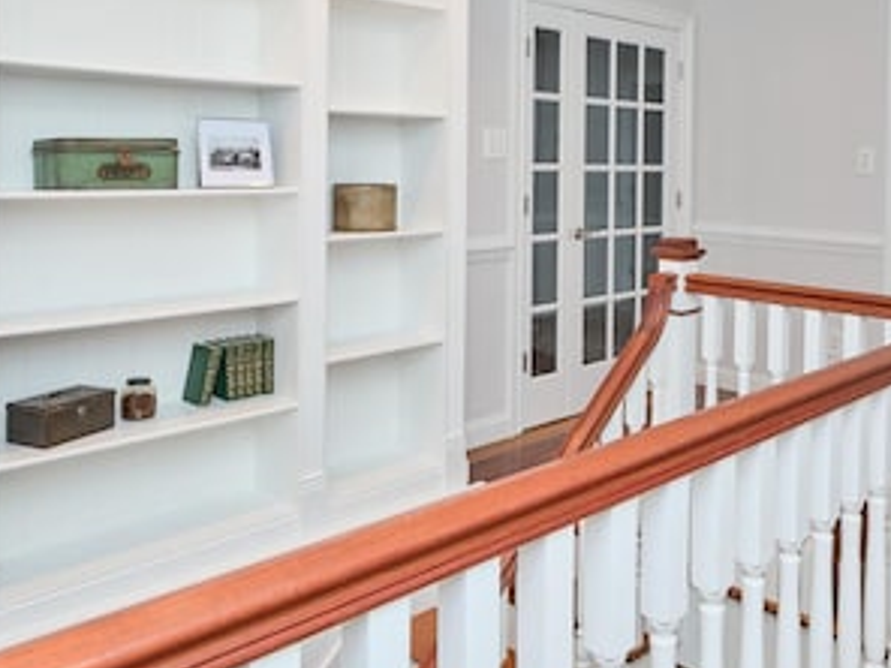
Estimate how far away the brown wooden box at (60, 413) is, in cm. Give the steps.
Endpoints: (5, 431), (116, 402)
True span ~ 31.9 cm
Span in pixels = sqrt((116 - 5)**2 + (431 - 402)**2) = 115 px
Focal length ~ 950 px
Distance = focal length * true span / span in pixels = 950 * 31.9 / 115 = 263.5 cm
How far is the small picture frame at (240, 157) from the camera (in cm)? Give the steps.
Endpoints: (196, 154), (273, 154)
True span ~ 24.8 cm
Span in pixels = 273 - 196 = 77 px
Distance = focal length * true span / span in pixels = 950 * 24.8 / 77 = 306.0 cm
